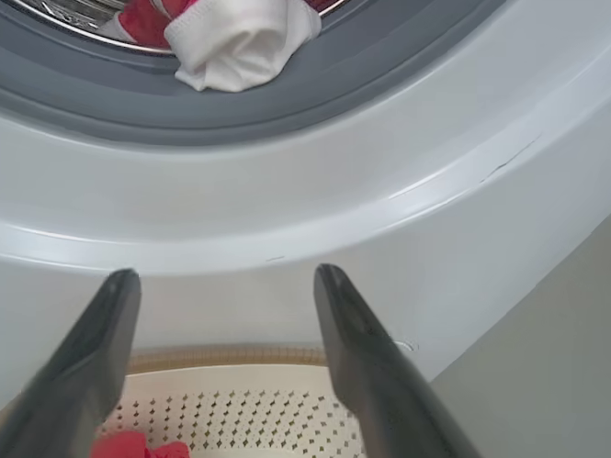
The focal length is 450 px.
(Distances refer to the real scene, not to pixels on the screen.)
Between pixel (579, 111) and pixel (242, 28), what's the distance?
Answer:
0.182 m
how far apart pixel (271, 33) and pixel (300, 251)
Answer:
0.128 m
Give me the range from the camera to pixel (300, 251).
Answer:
0.282 m
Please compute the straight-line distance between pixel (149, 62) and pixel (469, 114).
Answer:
0.177 m
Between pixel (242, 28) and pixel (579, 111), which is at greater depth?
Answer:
pixel (579, 111)
